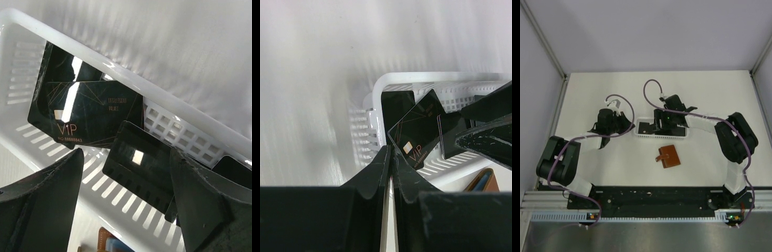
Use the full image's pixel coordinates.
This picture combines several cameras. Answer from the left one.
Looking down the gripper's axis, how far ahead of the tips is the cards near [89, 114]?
Roughly 37 millimeters

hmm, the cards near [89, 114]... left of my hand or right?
Left

